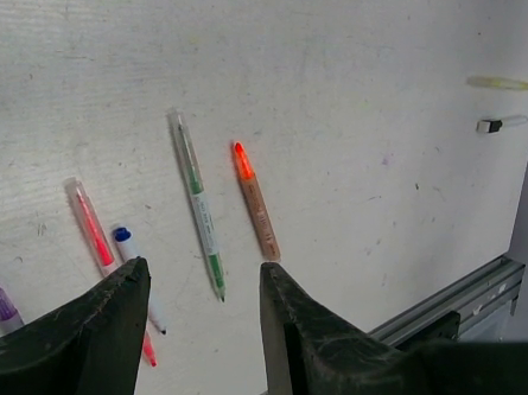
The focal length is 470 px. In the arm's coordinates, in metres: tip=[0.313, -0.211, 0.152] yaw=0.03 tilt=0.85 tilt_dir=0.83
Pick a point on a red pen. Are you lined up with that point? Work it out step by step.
Red pen: at (83, 209)
Going straight down, the gripper lands at: (52, 188)
Gap right in the image ≈ 0.014 m
Gap up in the image ≈ -0.013 m
Image right, in the arm's axes = (cos(yaw), sin(yaw)) = (cos(0.03), sin(0.03)) = (1.000, 0.030)
Image up, in the arm's axes = (-sin(yaw), cos(yaw)) = (-0.030, 1.000)
Move = gap right × image right + gap up × image up = 0.014 × (1.000, 0.030) + (-0.013) × (-0.030, 1.000) = (0.014, -0.013) m
Goal = tip + move = (0.313, -0.211) + (0.014, -0.013) = (0.327, -0.224) m
Length of the move = √(0.014² + (-0.013)²) = 0.019 m
Lined up (within 0.02 m)? 0.019 < 0.02, so yes
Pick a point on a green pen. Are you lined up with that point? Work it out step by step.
Green pen: at (189, 166)
Going straight down, the gripper lands at: (52, 188)
Gap right in the image ≈ 0.084 m
Gap up in the image ≈ 0.002 m
Image right, in the arm's axes = (cos(yaw), sin(yaw)) = (cos(0.03), sin(0.03)) = (1.000, 0.030)
Image up, in the arm's axes = (-sin(yaw), cos(yaw)) = (-0.030, 1.000)
Move = gap right × image right + gap up × image up = 0.084 × (1.000, 0.030) + 0.002 × (-0.030, 1.000) = (0.084, 0.005) m
Goal = tip + move = (0.313, -0.211) + (0.084, 0.005) = (0.397, -0.206) m
Length of the move = √(0.084² + 0.005²) = 0.084 m
Lined up (within 0.02 m)? 0.084 ≥ 0.02, so no
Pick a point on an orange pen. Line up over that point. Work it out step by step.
Orange pen: at (247, 178)
Going straight down, the gripper lands at: (52, 188)
Gap right in the image ≈ 0.132 m
Gap up in the image ≈ -0.011 m (measured parallel to the ground, though from here the point appears above the landing spot)
Image right, in the arm's axes = (cos(yaw), sin(yaw)) = (cos(0.03), sin(0.03)) = (1.000, 0.030)
Image up, in the arm's axes = (-sin(yaw), cos(yaw)) = (-0.030, 1.000)
Move = gap right × image right + gap up × image up = 0.132 × (1.000, 0.030) + (-0.011) × (-0.030, 1.000) = (0.132, -0.007) m
Goal = tip + move = (0.313, -0.211) + (0.132, -0.007) = (0.445, -0.218) m
Length of the move = √(0.132² + (-0.007)²) = 0.132 m
Lined up before moving (within 0.02 m)? 0.132 ≥ 0.02, so no
